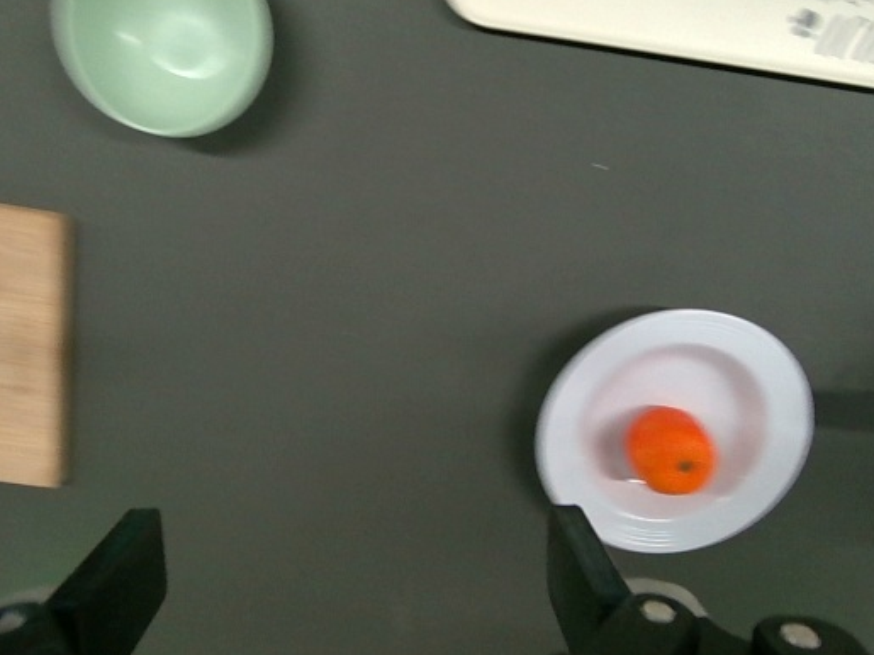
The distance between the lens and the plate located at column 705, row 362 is fifty-four centimetres.
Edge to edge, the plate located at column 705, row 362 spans twenty-three centimetres.
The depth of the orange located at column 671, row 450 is fifty-two centimetres.
